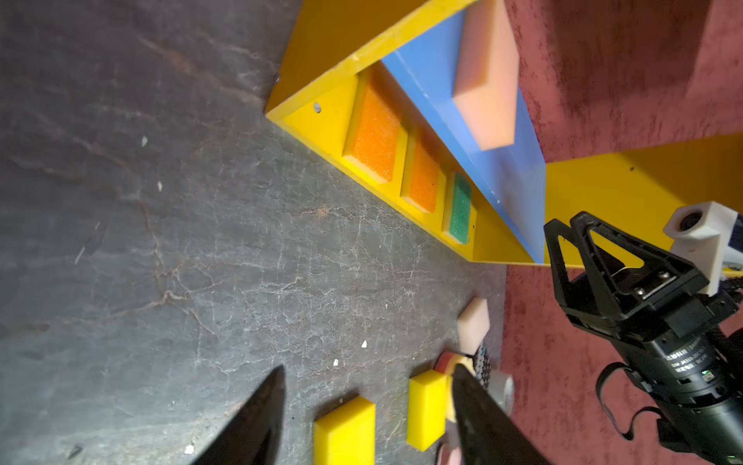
The answer for where the green-topped sponge seen at (455,228) is vertically in the image relative to the orange sponge seen at (486,84) is down.
Increasing the gripper's distance from the green-topped sponge seen at (455,228) requires a lateral move to the left.
Against the green-topped sponge seen at (455,228), in depth from the camera, the orange sponge seen at (486,84) is closer.
